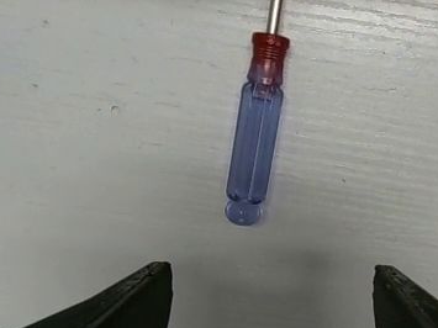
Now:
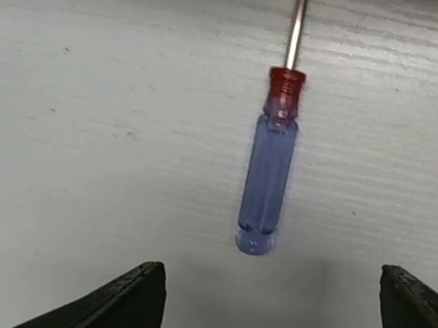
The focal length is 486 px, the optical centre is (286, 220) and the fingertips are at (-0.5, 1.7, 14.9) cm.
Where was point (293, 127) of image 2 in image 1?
[278, 94]
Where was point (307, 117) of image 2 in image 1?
[293, 84]
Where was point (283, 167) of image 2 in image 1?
[269, 135]
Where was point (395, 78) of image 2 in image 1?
[381, 40]
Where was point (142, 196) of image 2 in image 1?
[129, 171]
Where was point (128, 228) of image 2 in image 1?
[118, 204]
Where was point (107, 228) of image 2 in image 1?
[97, 204]
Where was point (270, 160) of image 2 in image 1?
[257, 130]
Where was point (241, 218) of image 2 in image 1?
[229, 189]
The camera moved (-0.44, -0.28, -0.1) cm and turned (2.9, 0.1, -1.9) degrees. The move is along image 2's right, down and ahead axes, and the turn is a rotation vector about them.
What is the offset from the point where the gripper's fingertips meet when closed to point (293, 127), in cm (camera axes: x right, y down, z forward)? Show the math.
In image 1: (278, 94)
Lens distortion: small
Without the rotation = (278, 94) rotated by (-2.9, -0.1, 1.9) degrees = (281, 120)
Disparity in x = 281 - 293 = -12 px
Pixels from centre = 281 - 286 = -5 px
Depth = (focal length × move right - pixels from centre × move ahead) / disparity = (486 × (-0.44) - (-5) × (-0.1)) / (-12) = (-213.84 - 0.5) / (-12) = -214.34 / (-12) = 17.9 cm
Right of the camera = (x - centre x) × depth / focal length = (293 - 286) × 17.9 / 486 = 0.3 cm
Down from the camera = (y - centre y) × depth / focal length = (127 - 220) × 17.9 / 486 = -3.4 cm
From the fingertips = (right, down, depth) - fingertips = (0.3, -3.4, 17.9) - (-0.5, 1.7, 14.9) = (0.8, -5.1, 3.0) cm
Between the fingers? no
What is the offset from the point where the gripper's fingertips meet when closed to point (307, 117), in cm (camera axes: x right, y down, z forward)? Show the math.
In image 1: (293, 84)
Lens distortion: small
Without the rotation = (293, 84) rotated by (-2.9, -0.1, 1.9) degrees = (296, 110)
Disparity in x = 296 - 307 = -11 px
Pixels from centre = 296 - 286 = 10 px
Depth = (focal length × move right - pixels from centre × move ahead) / disparity = (486 × (-0.44) - 10 × (-0.1)) / (-11) = (-213.84 - (-1)) / (-11) = -212.84 / (-11) = 19.3 cm
Right of the camera = (x - centre x) × depth / focal length = (307 - 286) × 19.3 / 486 = 0.8 cm
Down from the camera = (y - centre y) × depth / focal length = (117 - 220) × 19.3 / 486 = -4.1 cm
From the fingertips = (right, down, depth) - fingertips = (0.8, -4.1, 19.3) - (-0.5, 1.7, 14.9) = (1.3, -5.8, 4.4) cm
Between the fingers? no
